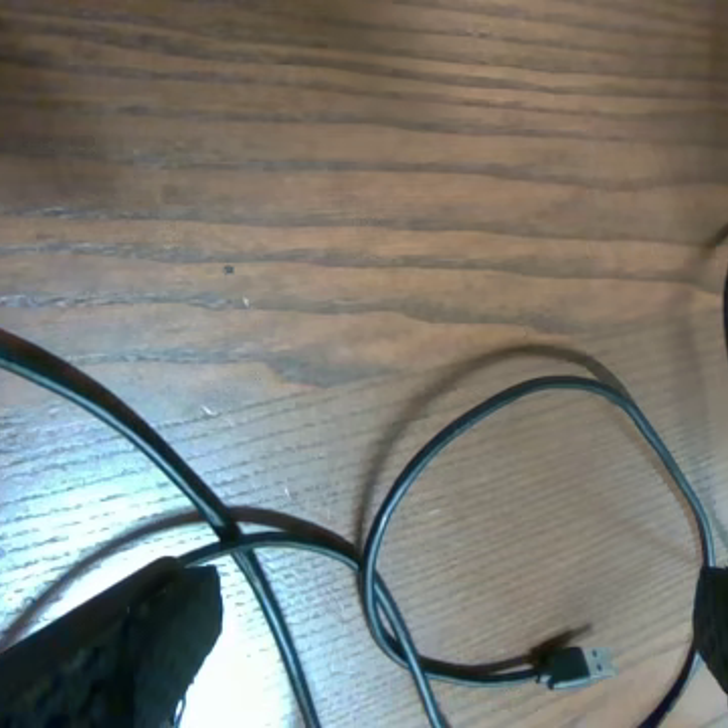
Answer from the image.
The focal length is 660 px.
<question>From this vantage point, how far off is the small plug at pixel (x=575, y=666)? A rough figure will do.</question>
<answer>~0.27 metres</answer>
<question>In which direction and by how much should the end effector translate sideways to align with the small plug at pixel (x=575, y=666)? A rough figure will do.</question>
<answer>right: 0.05 metres</answer>
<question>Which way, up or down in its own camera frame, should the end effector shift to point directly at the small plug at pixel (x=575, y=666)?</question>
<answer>down</answer>
